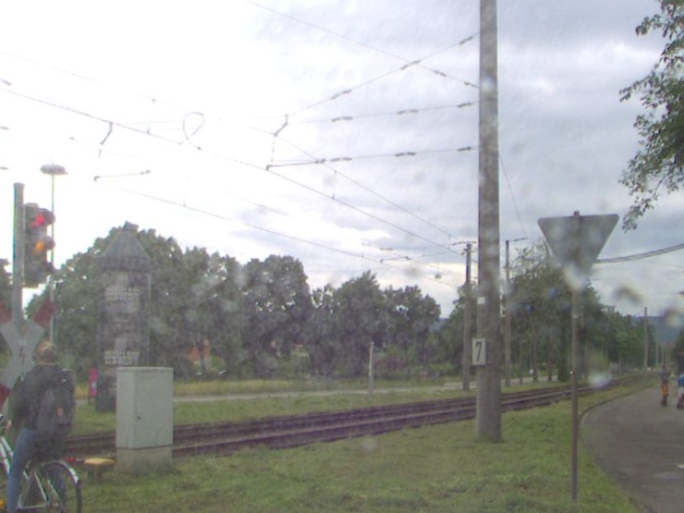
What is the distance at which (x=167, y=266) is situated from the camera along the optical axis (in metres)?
73.3

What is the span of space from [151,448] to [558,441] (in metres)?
10.3

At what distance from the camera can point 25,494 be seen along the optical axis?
777 cm

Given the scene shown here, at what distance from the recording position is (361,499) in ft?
29.5

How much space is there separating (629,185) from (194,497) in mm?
21752

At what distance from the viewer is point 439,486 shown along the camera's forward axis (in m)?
10.1

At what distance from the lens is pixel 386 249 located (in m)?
33.0

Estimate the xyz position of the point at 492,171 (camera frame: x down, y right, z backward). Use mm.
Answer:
(-1583, 2963, -18211)

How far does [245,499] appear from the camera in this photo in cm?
902

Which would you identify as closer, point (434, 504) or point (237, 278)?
point (434, 504)

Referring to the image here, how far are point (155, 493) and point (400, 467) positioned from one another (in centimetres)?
443

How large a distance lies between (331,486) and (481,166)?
982 cm

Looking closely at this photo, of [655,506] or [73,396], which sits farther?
[655,506]

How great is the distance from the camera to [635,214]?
85.1 ft

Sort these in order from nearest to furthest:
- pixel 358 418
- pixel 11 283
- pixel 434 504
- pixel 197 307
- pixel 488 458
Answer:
pixel 434 504 < pixel 488 458 < pixel 358 418 < pixel 11 283 < pixel 197 307

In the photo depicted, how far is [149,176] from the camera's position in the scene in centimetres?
1883

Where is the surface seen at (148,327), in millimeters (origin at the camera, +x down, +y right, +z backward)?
(2013, -5600, -26186)

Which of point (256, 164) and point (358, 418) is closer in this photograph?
point (256, 164)

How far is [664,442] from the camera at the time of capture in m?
20.5

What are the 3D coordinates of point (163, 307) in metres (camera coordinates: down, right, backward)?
(4.27, -15.31, -77.59)

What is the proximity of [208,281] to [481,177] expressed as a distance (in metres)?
58.5

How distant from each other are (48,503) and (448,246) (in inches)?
1006

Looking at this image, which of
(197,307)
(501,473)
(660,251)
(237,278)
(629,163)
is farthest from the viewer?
(237,278)
